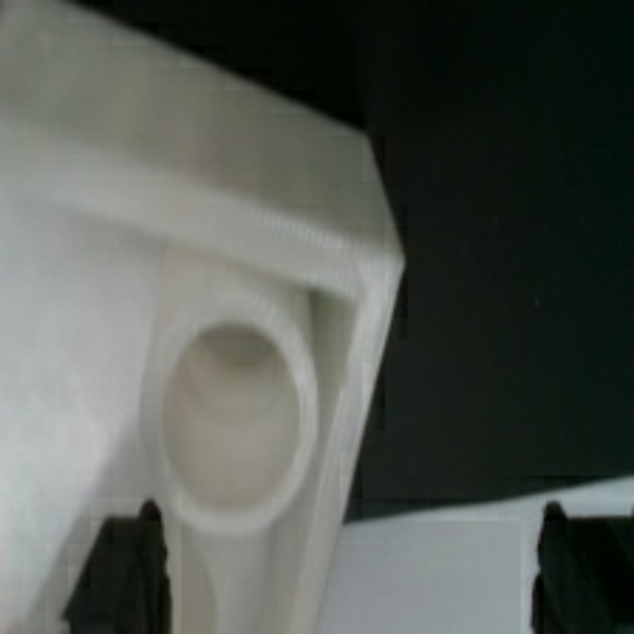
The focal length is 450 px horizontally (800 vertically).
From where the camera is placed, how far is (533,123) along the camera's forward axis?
0.11 m

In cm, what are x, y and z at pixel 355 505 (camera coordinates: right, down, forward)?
(1.1, 3.4, 14.2)

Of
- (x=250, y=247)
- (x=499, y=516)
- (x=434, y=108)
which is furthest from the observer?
(x=499, y=516)

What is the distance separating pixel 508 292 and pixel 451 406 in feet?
0.08

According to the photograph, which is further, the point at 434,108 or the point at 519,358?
the point at 519,358

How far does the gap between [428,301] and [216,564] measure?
3.07 inches

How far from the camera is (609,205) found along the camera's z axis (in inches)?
4.77

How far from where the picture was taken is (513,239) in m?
0.12

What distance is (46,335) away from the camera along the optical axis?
0.11 meters

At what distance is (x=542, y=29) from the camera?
10.4cm

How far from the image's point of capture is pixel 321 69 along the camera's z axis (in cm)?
9.9

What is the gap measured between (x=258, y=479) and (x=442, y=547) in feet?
0.27

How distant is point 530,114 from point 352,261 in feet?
0.18

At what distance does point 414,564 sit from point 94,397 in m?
0.10

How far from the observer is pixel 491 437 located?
0.461 feet

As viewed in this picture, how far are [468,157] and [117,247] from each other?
8.5cm

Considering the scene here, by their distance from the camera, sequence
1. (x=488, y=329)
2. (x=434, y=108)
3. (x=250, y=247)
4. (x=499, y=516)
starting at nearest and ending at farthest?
(x=250, y=247)
(x=434, y=108)
(x=488, y=329)
(x=499, y=516)

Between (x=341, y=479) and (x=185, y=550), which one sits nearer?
(x=341, y=479)

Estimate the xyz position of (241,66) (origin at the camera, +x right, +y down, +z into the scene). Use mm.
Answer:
(-17, -30, 97)

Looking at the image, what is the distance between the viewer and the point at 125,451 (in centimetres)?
12.0

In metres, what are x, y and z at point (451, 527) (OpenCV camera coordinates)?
(0.044, 0.041, 0.151)

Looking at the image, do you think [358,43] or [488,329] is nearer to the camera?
[358,43]

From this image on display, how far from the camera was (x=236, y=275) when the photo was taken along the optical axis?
0.09m
